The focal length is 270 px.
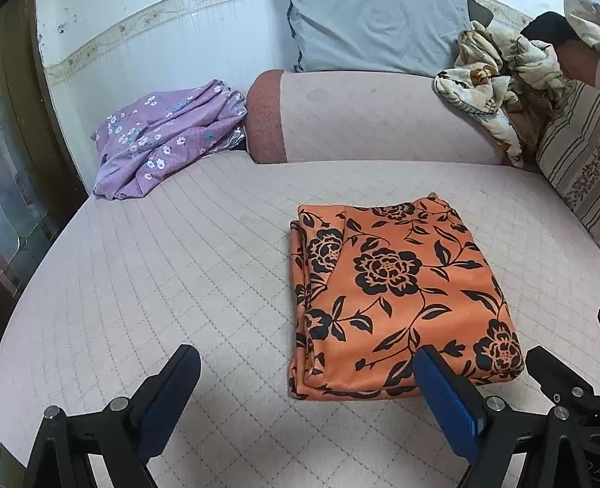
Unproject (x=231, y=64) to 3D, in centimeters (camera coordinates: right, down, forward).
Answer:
(-22.6, -60.2, 73.9)

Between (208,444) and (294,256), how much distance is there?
237 mm

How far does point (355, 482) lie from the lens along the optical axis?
0.512 feet

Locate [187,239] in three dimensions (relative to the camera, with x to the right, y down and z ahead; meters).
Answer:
(-0.186, -0.010, 0.424)

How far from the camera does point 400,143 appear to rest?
2.013ft

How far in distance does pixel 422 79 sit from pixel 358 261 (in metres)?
0.637

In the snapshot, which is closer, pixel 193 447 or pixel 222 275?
pixel 193 447

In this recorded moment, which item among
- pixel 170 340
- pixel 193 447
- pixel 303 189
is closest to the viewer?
pixel 193 447

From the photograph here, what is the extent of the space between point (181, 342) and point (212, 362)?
0.161ft

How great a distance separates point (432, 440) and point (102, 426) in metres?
0.248

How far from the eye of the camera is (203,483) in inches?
6.13

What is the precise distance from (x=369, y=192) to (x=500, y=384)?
15.32 inches

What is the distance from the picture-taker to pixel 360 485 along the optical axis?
15.3 cm

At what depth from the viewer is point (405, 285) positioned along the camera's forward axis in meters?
0.267

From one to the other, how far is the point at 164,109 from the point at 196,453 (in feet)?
2.781

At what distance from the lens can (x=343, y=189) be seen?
50.9 cm

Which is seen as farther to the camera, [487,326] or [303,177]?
[303,177]

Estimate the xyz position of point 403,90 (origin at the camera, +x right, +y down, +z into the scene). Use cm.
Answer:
(26.0, -40.3, 58.4)

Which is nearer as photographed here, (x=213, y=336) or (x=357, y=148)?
(x=213, y=336)

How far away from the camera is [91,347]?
26.3 cm

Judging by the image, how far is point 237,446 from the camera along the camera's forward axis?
0.187m

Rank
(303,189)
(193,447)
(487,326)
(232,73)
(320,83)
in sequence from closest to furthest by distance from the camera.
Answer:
(193,447)
(487,326)
(303,189)
(320,83)
(232,73)

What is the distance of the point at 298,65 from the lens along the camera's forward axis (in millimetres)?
683
